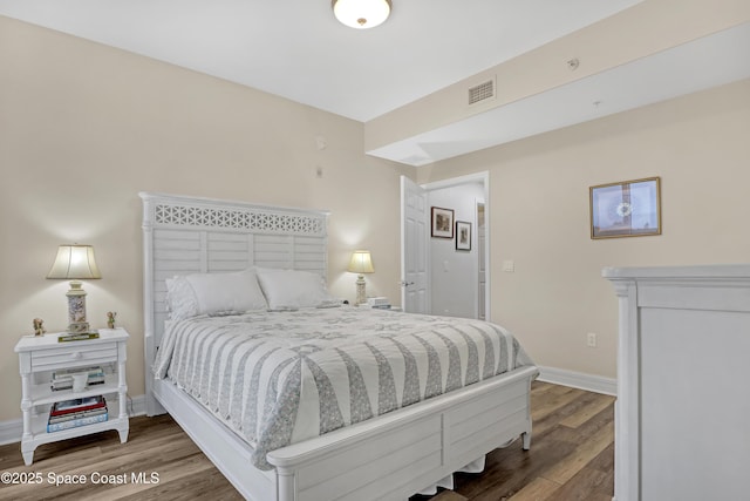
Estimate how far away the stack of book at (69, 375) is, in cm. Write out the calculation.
Opposite edges: (50, 382), (104, 374)
Actual span ≈ 36.6 cm
Span in the image = √((104 - 50)² + (382 - 374)²) = 55 px
Focal length ≈ 400 px
Distance from the camera = focal length × actual span / span in the image = 400 × 36.6 / 55 = 266.2 cm
